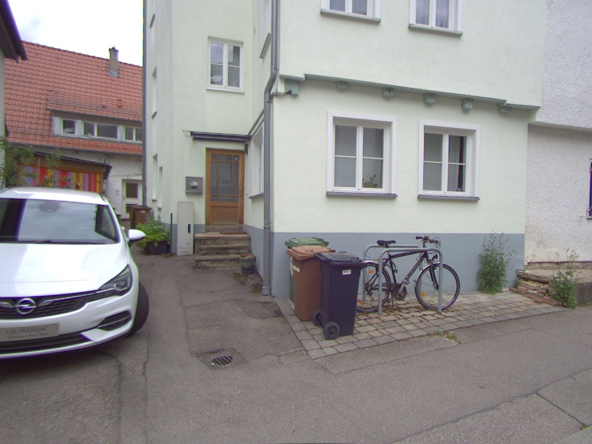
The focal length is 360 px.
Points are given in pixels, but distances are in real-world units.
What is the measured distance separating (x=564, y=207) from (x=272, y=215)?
5.90 m

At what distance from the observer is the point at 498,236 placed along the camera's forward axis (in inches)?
259

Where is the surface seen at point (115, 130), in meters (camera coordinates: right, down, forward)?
(-9.01, -4.41, 18.75)

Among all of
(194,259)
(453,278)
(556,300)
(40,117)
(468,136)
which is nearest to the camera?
(453,278)

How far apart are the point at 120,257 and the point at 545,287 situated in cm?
653

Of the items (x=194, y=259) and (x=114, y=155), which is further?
(x=114, y=155)

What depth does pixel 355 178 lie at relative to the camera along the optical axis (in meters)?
6.05

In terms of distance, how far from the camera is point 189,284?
6077 mm

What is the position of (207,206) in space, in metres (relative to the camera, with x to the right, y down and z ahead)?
(-2.14, -0.35, 9.01)

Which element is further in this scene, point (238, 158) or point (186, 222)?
point (238, 158)

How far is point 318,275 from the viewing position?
4443 millimetres

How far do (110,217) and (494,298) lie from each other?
588cm

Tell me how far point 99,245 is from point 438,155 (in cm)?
535

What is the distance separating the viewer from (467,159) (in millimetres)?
6496

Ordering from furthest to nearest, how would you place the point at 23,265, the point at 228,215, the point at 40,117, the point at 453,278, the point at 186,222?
the point at 40,117 → the point at 228,215 → the point at 186,222 → the point at 453,278 → the point at 23,265

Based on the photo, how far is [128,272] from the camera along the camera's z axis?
13.0 ft

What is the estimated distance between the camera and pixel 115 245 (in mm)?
4216

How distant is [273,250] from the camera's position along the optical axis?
18.4 ft

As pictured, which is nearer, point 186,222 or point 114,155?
point 186,222

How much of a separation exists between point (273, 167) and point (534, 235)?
17.2 feet

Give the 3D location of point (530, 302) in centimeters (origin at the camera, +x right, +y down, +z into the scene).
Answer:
(383, 126, 575)

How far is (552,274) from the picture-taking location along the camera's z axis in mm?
5855

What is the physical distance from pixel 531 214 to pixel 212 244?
21.0 ft
